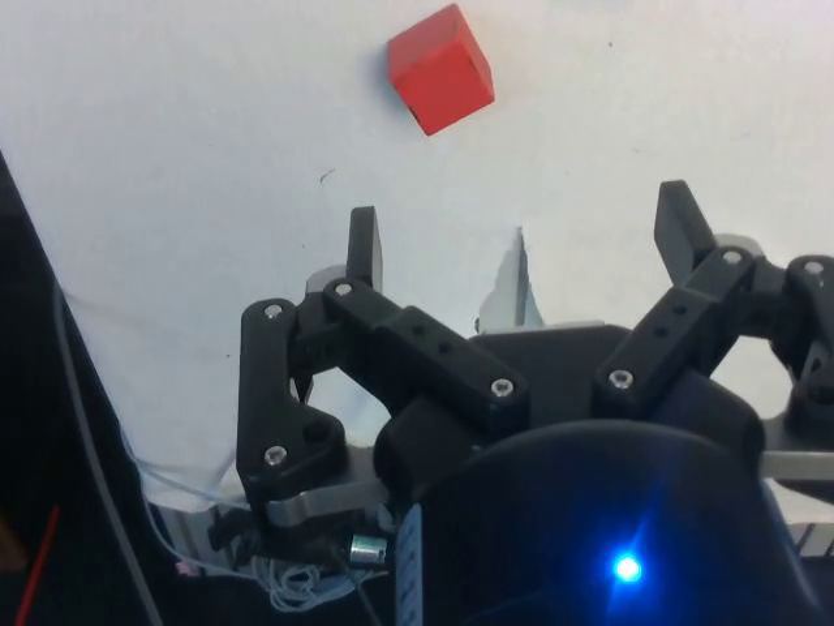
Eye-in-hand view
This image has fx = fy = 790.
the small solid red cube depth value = 47.0 centimeters
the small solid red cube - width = 5.8 centimeters
